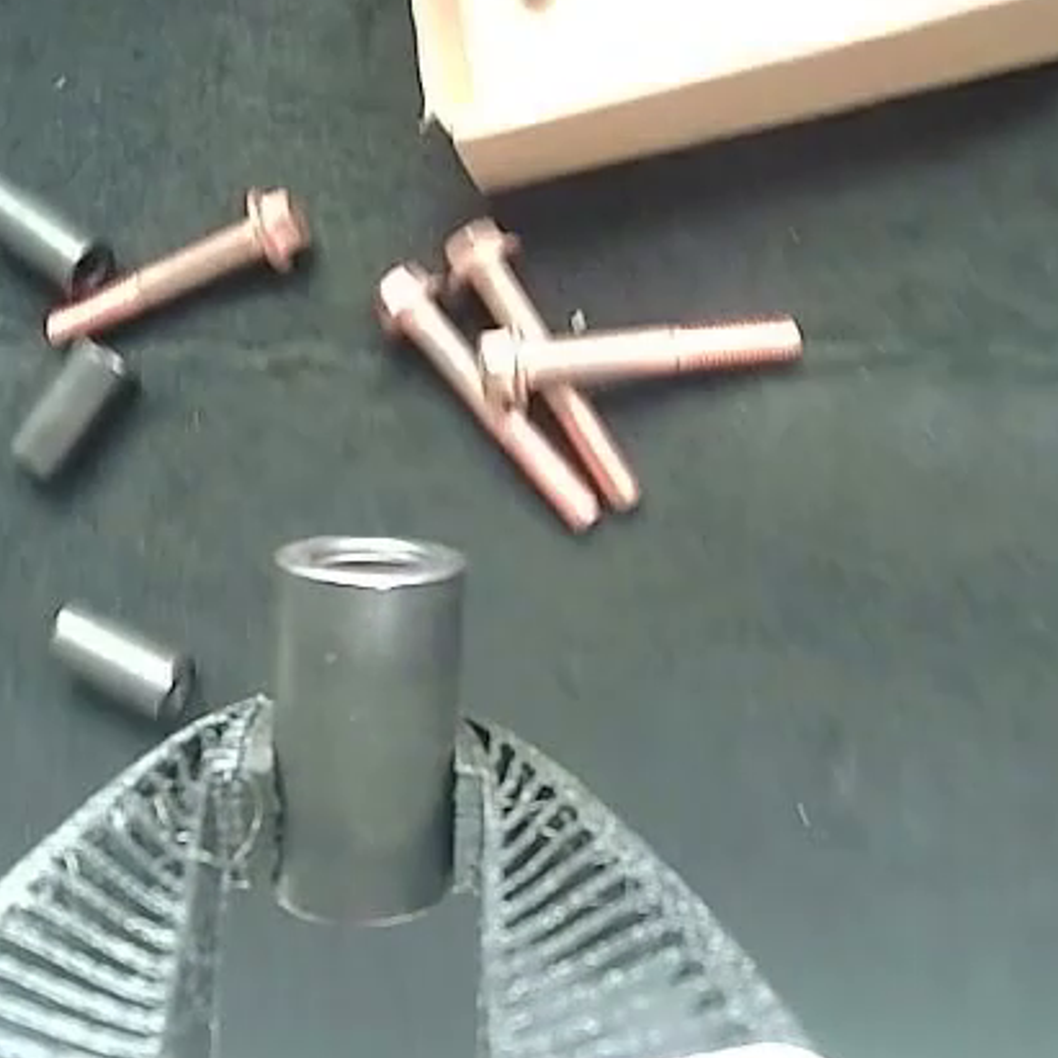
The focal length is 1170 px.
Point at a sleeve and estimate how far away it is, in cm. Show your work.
Position in the image: (369, 652)
Edges: (273, 728), (456, 731)
Size in pixels = √((456 - 273)² + (731 - 728)²) = 183 px
Real size ≈ 1.9 cm
Depth = focal length · real size / size in pixels = 1170 · 1.9 / 183 = 12.1 cm
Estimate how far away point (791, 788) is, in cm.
27.9
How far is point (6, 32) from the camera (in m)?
0.326
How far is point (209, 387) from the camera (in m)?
0.316
